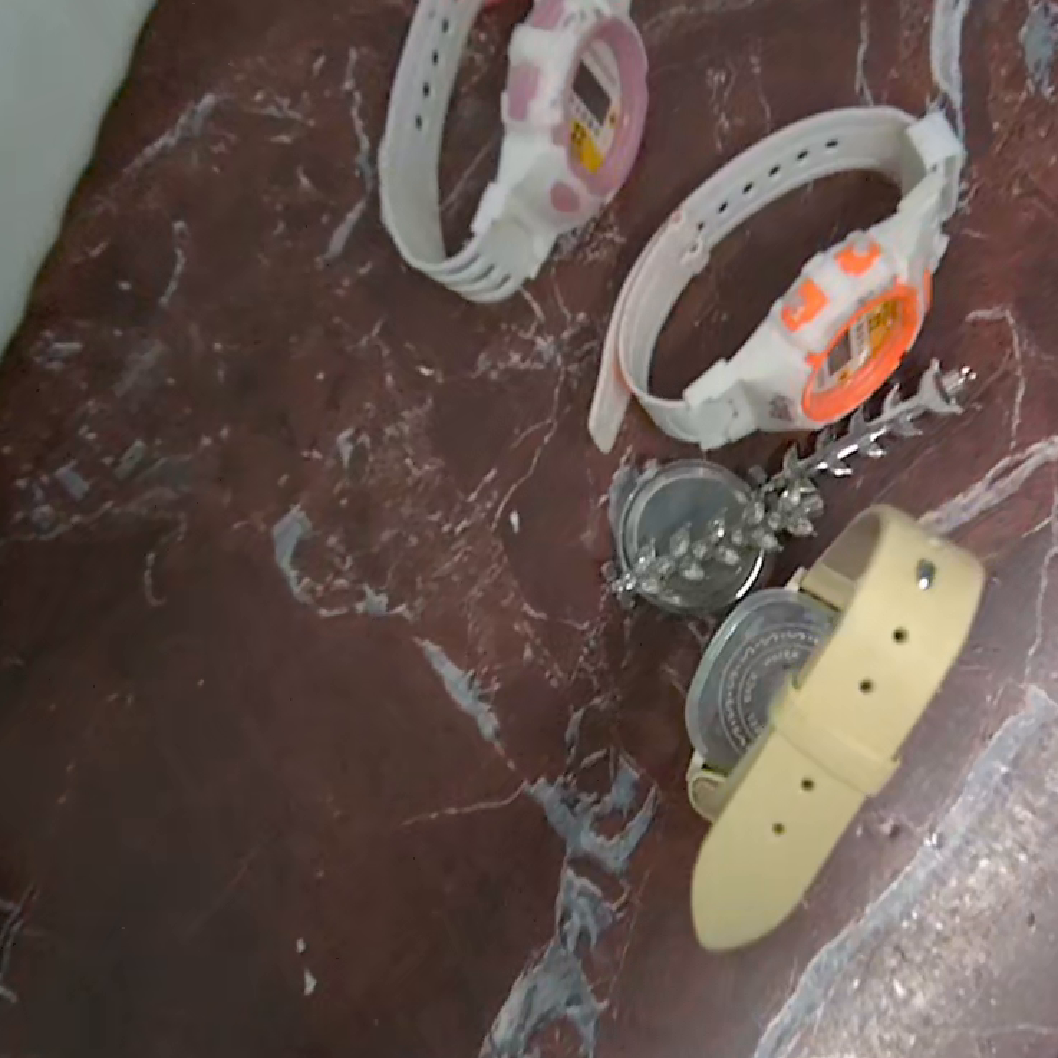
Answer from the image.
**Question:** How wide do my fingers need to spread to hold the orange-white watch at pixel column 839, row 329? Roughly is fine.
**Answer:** 5 centimetres

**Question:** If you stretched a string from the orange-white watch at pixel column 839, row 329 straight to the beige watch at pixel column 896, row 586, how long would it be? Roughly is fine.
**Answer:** 5 centimetres

